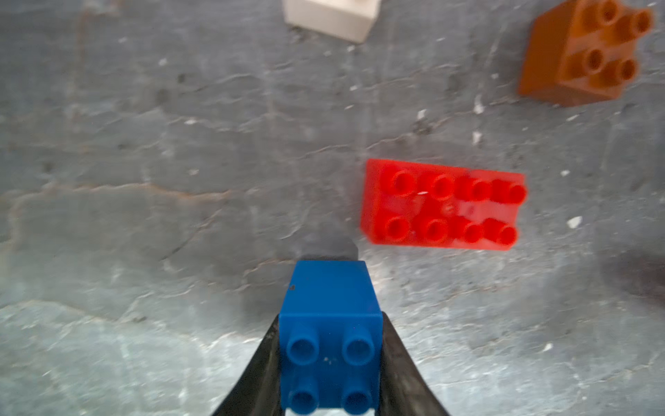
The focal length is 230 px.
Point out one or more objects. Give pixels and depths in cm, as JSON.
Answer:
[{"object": "brown brick", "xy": [589, 50], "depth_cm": 8.8}, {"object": "white brick", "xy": [331, 17], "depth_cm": 8.3}, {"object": "blue square brick", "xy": [329, 299], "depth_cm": 7.7}, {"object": "long red brick", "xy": [442, 206], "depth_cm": 9.4}]

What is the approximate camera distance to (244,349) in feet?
0.368

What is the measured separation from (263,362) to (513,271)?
132mm

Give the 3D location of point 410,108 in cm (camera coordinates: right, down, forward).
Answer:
(3.5, -3.8, 10.5)

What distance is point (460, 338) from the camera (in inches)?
5.05

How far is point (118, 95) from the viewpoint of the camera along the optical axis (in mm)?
89

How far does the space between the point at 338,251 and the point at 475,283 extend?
0.076 meters

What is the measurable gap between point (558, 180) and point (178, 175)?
0.184 metres

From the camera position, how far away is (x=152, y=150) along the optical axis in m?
0.094

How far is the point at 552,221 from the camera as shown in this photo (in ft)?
0.408

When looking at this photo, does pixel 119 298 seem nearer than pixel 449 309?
Yes

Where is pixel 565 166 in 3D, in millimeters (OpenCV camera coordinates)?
(121, -16, 120)

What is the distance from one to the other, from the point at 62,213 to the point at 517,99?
204mm

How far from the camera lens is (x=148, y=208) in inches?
3.81

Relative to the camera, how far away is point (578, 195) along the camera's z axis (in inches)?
4.88

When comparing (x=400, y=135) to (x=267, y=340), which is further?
(x=400, y=135)

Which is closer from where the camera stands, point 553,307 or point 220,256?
point 220,256

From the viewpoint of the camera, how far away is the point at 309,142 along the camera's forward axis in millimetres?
101
